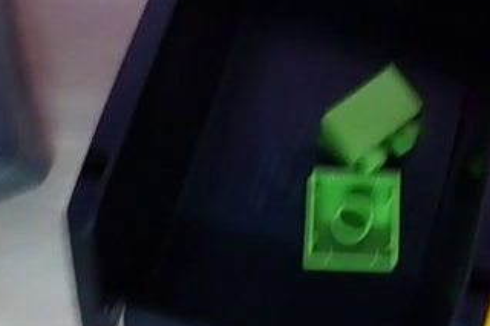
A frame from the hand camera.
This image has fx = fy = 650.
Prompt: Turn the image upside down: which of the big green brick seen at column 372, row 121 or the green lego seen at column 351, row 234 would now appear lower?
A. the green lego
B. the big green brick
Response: B. the big green brick

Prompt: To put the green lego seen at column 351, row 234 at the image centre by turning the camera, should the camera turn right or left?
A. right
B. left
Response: A. right

